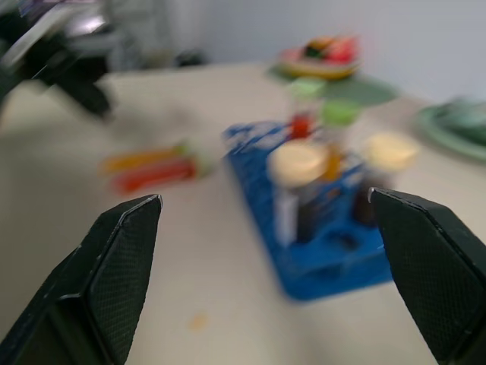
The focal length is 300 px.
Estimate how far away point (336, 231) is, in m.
0.247
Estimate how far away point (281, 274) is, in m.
0.255
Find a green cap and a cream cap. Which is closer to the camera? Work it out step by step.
Green cap: pixel (339, 113), depth ≈ 26.0 cm
Cream cap: pixel (298, 163), depth ≈ 19.2 cm
Depths: 19.2 < 26.0
Answer: cream cap
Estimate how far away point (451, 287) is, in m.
0.063
